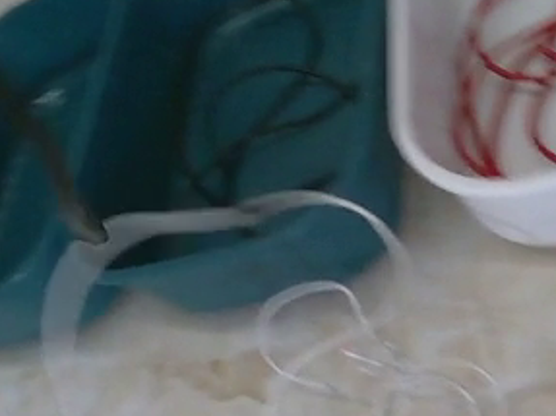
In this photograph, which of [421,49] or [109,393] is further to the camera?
[109,393]

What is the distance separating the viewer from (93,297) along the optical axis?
403 millimetres

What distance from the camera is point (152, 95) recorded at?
17.71 inches

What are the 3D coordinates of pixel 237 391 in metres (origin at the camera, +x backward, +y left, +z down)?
(-0.351, 0.019, 0.086)

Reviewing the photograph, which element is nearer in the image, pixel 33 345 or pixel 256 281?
pixel 256 281

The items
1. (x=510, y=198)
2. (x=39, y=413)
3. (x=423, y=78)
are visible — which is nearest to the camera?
(x=510, y=198)

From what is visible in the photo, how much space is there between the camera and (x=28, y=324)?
40.3 cm

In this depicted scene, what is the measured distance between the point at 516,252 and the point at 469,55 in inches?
4.37

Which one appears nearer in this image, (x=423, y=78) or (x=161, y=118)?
(x=423, y=78)

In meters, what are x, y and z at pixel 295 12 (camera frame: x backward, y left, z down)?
(-0.477, -0.011, -0.119)

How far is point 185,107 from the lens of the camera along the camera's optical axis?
468 millimetres

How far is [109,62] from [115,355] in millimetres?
158

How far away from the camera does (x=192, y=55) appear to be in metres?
0.488

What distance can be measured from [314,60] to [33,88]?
23.4 cm

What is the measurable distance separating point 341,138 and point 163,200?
10.9 centimetres

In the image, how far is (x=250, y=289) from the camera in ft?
1.125

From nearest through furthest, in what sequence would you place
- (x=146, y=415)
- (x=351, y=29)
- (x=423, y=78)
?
(x=423, y=78) → (x=146, y=415) → (x=351, y=29)

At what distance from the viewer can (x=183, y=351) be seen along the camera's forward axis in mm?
384

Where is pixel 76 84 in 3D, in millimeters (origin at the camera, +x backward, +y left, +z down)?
(-566, 145, -89)

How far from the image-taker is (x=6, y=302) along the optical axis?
379 mm

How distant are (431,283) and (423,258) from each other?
0.014 meters

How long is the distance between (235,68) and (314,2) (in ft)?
0.206

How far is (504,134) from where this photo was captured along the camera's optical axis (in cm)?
34.4
